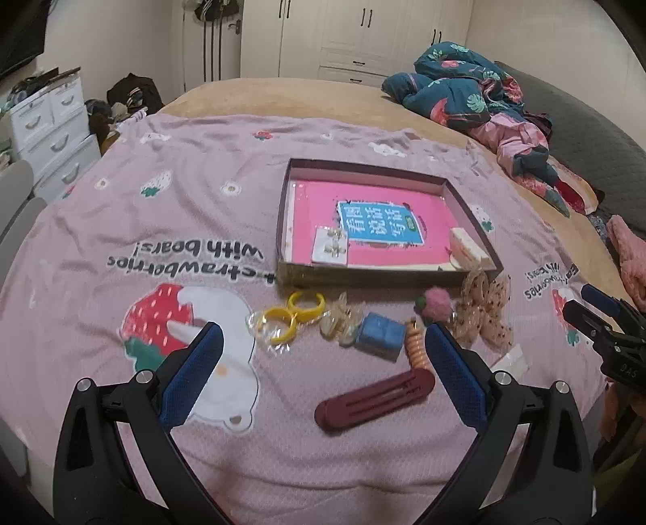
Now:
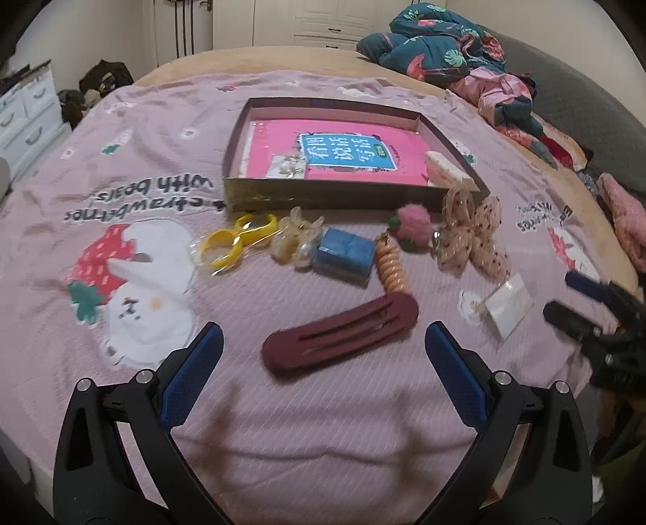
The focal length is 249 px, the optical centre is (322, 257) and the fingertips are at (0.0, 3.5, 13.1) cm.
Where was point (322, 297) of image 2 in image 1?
[362, 371]
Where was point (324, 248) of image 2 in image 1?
[365, 332]
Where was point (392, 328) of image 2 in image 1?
[414, 395]
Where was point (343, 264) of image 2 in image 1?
[380, 345]
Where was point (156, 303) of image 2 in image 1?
[222, 370]
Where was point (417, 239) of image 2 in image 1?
[438, 319]
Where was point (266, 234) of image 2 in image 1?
[317, 315]
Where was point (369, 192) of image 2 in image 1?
[401, 278]
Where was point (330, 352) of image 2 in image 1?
[366, 413]
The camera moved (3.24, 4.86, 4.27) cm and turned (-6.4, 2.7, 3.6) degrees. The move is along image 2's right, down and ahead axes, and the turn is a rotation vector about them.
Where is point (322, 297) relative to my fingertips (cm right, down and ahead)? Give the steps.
In image 1: (362, 371)
Lens distortion: too large to triangulate
Depth by eye ≈ 18.2 cm
Right of the camera = (x - centre x) * depth / focal length = (322 - 322) * 18.2 / 249 = 0.0 cm
Down from the camera = (y - centre y) * depth / focal length = (297 - 257) * 18.2 / 249 = 2.9 cm
From the fingertips = (right, down, depth) - fingertips = (0.0, 2.9, 18.2) - (0.0, 3.5, 13.1) = (0.0, -0.6, 5.1) cm
Between the fingers? no
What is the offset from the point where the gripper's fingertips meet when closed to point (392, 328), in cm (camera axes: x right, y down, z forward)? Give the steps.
In image 1: (414, 395)
Lens distortion: too large to triangulate
Depth by eye ≈ 16.1 cm
Right of the camera ≈ 4.8 cm
Down from the camera ≈ 4.9 cm
From the fingertips = (right, down, depth) - fingertips = (4.8, 4.9, 16.1) - (0.0, 3.5, 13.1) = (4.8, 1.4, 3.0) cm
Between the fingers? no
